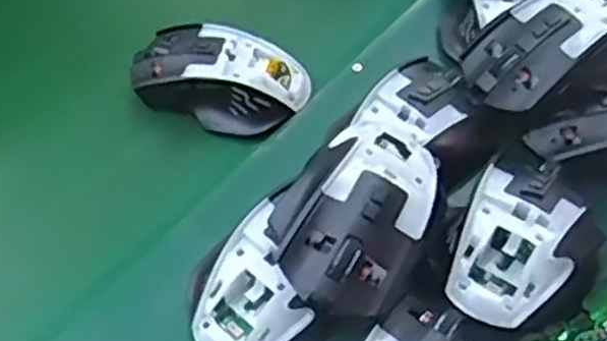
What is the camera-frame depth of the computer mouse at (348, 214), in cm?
40.0
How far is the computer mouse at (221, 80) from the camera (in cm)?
51.9
